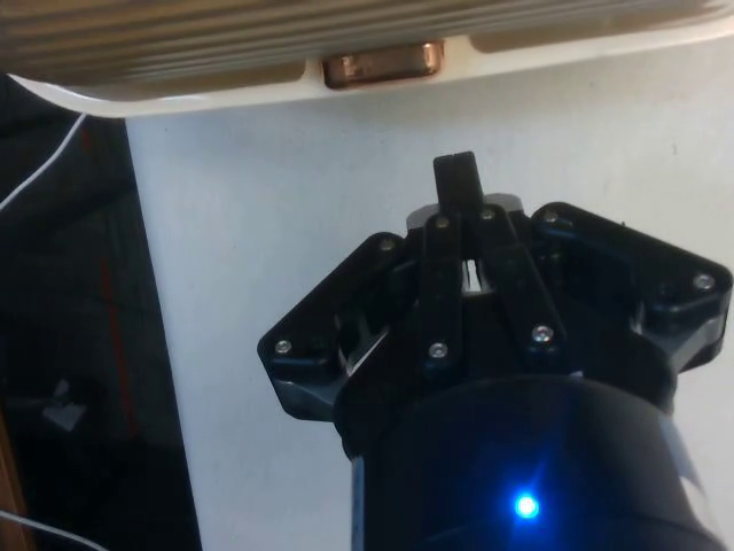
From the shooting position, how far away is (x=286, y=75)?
26.1 centimetres

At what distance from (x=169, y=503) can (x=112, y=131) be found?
3.003ft

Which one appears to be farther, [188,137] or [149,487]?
[149,487]

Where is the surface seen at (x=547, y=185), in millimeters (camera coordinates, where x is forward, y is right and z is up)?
(401, 102, 59)

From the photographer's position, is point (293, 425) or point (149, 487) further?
point (149, 487)

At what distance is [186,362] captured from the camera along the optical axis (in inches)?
19.87

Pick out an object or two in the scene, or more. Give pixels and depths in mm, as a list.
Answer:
- handle [381,64]: 239 mm

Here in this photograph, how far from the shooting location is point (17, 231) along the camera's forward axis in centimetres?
65.4

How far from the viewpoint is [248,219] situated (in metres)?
0.448

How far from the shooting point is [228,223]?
452mm

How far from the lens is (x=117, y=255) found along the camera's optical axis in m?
1.452

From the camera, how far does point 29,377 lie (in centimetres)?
164.0

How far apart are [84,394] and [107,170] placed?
575 mm

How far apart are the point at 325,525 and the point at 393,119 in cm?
31.7

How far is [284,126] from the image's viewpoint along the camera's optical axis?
0.417 meters

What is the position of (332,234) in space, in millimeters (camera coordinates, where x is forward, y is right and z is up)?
(440, -23, 34)

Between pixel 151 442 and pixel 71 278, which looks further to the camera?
pixel 151 442

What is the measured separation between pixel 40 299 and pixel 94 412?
0.298 metres
